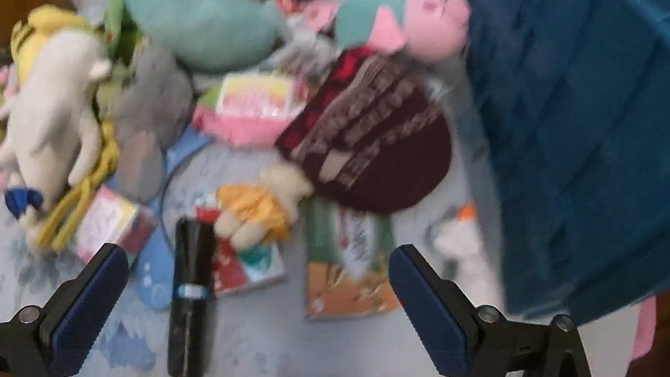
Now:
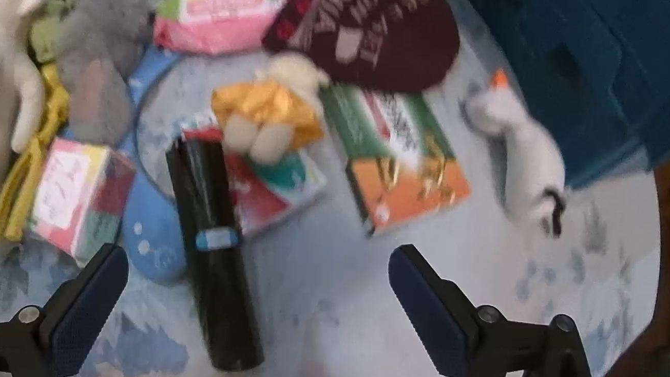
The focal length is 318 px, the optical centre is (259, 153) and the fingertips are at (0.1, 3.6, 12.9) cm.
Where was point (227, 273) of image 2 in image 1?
[193, 315]
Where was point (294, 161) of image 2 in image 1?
[265, 250]
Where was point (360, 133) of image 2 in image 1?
[323, 240]
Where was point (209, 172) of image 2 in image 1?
[200, 246]
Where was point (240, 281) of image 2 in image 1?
[200, 323]
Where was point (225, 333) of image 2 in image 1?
[180, 353]
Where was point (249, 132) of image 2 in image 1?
[233, 225]
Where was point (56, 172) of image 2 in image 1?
[97, 212]
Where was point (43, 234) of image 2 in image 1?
[79, 254]
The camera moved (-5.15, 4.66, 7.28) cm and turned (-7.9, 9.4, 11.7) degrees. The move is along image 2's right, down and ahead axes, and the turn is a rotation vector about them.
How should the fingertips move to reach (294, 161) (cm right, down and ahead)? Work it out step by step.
Same point in image 1: (265, 250)
Lens distortion: small
With the camera's turn undone = (265, 250) rotated by (7.9, -9.4, -11.7) degrees = (228, 206)
Shift in x = 228 − 294 = -66 px
Pixels from centre = 228 − 259 = -31 px
Depth = (focal length × move right − pixels from centre × move ahead) ÷ shift = (318 × (-5.15) − (-31) × 7.28) ÷ (-66) = (-1637.7 − (-225.68)) ÷ (-66) = -1412.02 ÷ (-66) = 21.4 cm
Right of the camera = (x − centre x) × depth ÷ focal length = (294 − 259) × 21.4 ÷ 318 = 2.4 cm
Down from the camera = (y − centre y) × depth ÷ focal length = (161 − 153) × 21.4 ÷ 318 = 0.5 cm
Offset = (right, down, depth) − fingertips = (2.4, 0.5, 21.4) − (0.1, 3.6, 12.9) = (2.3, -3.1, 8.5) cm
Between the fingers? no
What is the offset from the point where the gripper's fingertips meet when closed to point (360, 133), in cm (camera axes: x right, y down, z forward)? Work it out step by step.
Same point in image 1: (323, 240)
Lens distortion: small
With the camera's turn undone = (323, 240) rotated by (7.9, -9.4, -11.7) degrees = (280, 184)
Shift in x = 280 − 360 = -80 px
Pixels from centre = 280 − 259 = 21 px
Depth = (focal length × move right − pixels from centre × move ahead) ÷ shift = (318 × (-5.15) − 21 × 7.28) ÷ (-80) = (-1637.7 − 152.88) ÷ (-80) = -1790.58 ÷ (-80) = 22.4 cm
Right of the camera ≈ 7.4 cm
Down from the camera ≈ -1.5 cm
Offset = (right, down, depth) − fingertips = (7.4, -1.5, 22.4) − (0.1, 3.6, 12.9) = (7.3, -5.1, 9.5) cm
Between the fingers? no
